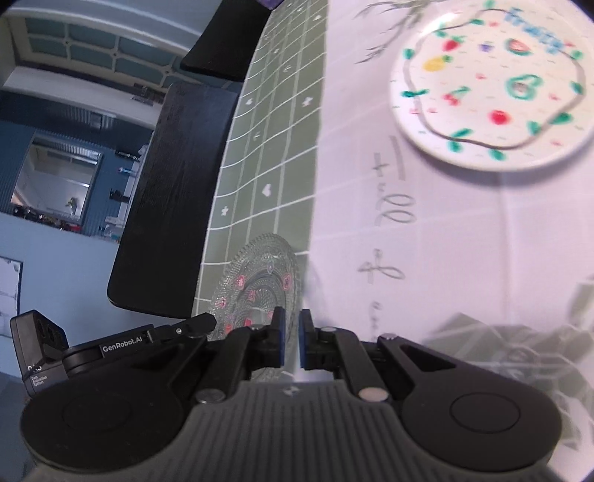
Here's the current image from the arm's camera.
the pale runner at (445, 241) distance from viewpoint: 5.1 in
depth diff the spot at pixel (220, 56) - the spot at pixel (154, 260): 4.0 in
the spot at pixel (160, 279) vs the spot at pixel (340, 205) closest: the spot at pixel (340, 205)
estimated depth of the spot at pixel (134, 51): 40.9 in
the spot at pixel (97, 138) compared to the spot at pixel (148, 168), nearer: the spot at pixel (148, 168)
